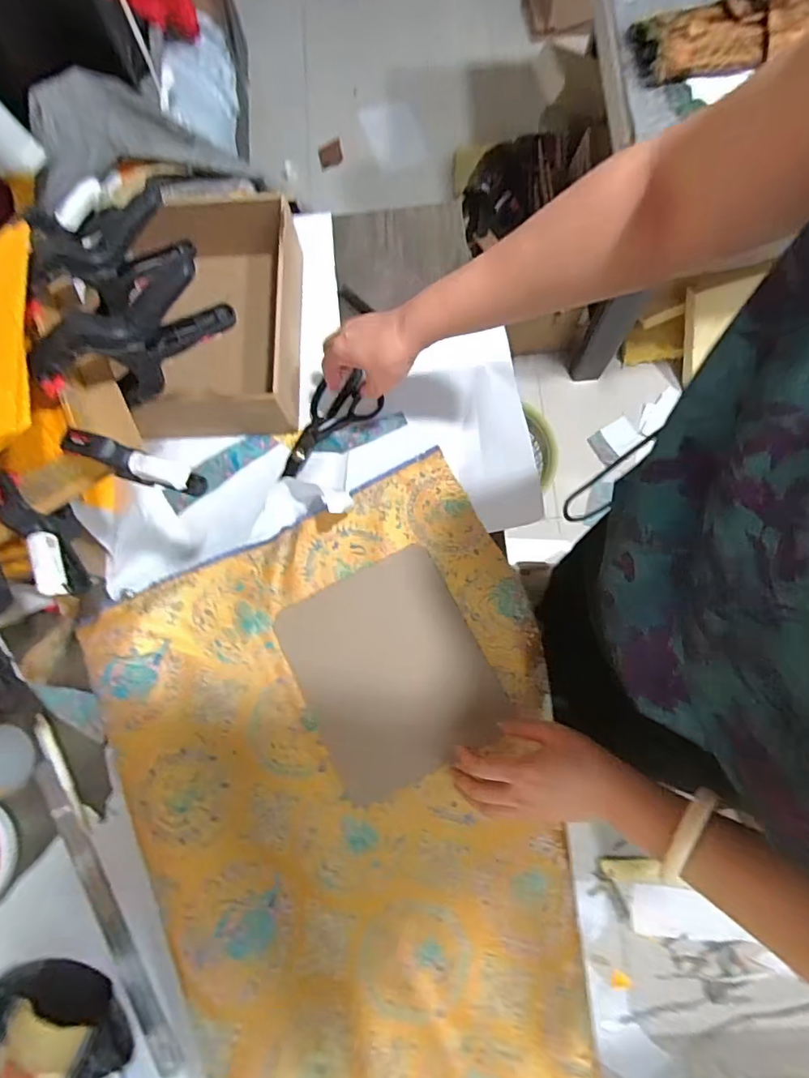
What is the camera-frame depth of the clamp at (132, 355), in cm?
45.1
